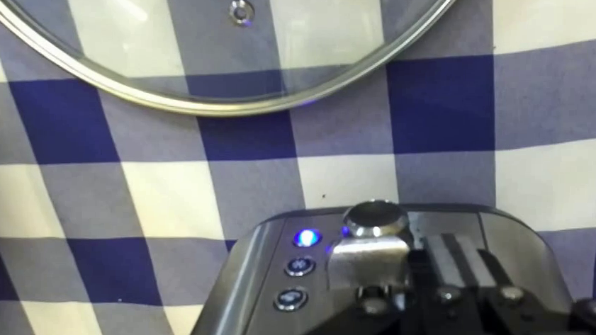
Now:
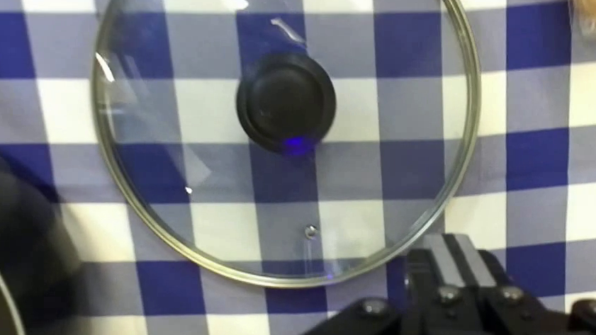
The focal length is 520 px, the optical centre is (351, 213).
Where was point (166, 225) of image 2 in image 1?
[35, 23]
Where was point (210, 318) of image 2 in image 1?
[127, 170]
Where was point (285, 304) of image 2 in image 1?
[230, 143]
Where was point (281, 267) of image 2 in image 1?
[217, 83]
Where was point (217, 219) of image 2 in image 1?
[108, 8]
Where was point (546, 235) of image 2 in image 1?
out of view
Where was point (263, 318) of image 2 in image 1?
[202, 168]
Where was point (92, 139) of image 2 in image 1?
out of view
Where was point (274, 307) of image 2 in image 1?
[215, 148]
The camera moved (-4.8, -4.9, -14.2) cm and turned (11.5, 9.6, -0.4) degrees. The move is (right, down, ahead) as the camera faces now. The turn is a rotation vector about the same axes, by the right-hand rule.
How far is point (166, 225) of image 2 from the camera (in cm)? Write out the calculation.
In image 1: (35, 23)
Lens distortion: small
With the camera's turn undone = (35, 23) rotated by (-11.5, -9.6, 0.4) degrees = (-75, 116)
Disparity in x = -75 − 166 = -241 px
Pixels from centre = -75 − 351 = -426 px
Depth = (focal length × move right − pixels from centre × move ahead) ÷ disparity = (520 × (-4.8) − (-426) × (-14.2)) ÷ (-241) = (-2496 − 6049.2) ÷ (-241) = -8545.2 ÷ (-241) = 35.5 cm
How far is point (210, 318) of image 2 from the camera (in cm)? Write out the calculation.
In image 1: (127, 170)
Lens distortion: small
With the camera's turn undone = (127, 170) rotated by (-11.5, -9.6, 0.4) degrees = (13, 274)
Disparity in x = 13 − 210 = -197 px
Pixels from centre = 13 − 351 = -338 px
Depth = (focal length × move right − pixels from centre × move ahead) ÷ disparity = (520 × (-4.8) − (-338) × (-14.2)) ÷ (-197) = (-2496 − 4799.6) ÷ (-197) = -7295.6 ÷ (-197) = 37.0 cm
